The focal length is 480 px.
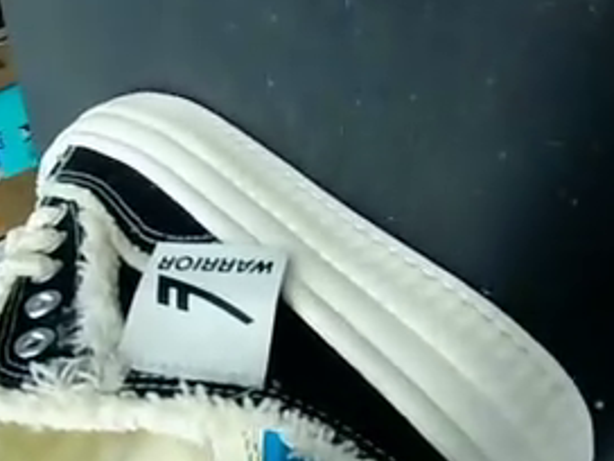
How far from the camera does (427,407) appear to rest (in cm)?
8.8

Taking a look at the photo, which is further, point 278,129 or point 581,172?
point 278,129

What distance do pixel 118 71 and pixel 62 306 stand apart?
0.14 metres

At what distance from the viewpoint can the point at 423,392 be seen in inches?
3.55

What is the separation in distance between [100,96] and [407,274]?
0.693 ft

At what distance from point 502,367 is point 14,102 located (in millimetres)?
1468

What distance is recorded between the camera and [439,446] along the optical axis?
83 mm

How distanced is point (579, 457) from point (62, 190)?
17.8 cm

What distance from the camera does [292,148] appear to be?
14.0 cm

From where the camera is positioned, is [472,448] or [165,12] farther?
[165,12]

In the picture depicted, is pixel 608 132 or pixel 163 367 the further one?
pixel 163 367

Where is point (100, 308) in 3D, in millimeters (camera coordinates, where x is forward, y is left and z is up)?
(111, 52, -19)

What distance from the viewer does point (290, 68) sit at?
125 millimetres

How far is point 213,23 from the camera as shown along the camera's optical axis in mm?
140

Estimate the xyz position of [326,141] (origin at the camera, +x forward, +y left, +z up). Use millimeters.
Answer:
(127, -5, 24)

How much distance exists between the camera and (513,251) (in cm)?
9.6

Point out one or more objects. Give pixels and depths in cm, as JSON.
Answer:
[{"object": "shoe", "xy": [274, 317], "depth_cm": 10.4}]

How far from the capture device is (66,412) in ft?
0.28
